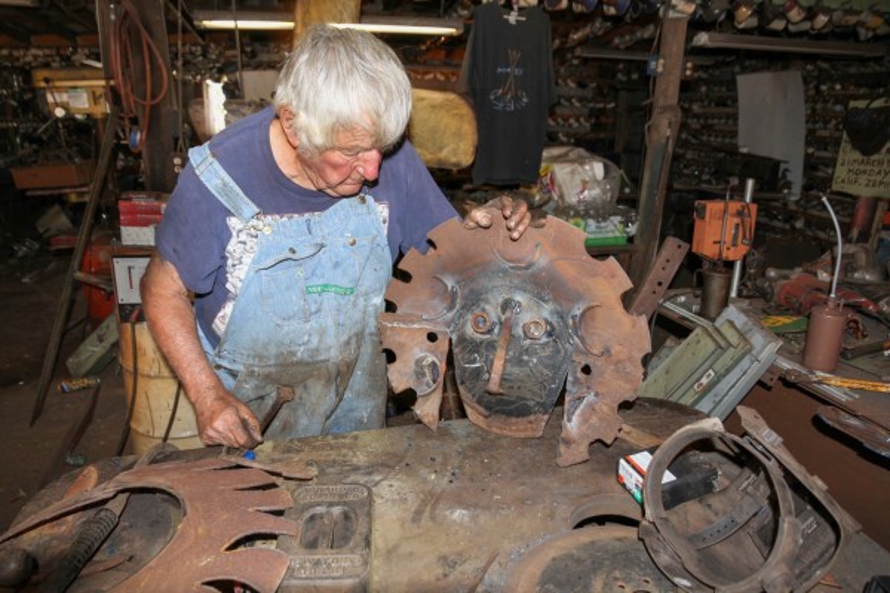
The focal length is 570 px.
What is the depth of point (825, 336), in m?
2.398
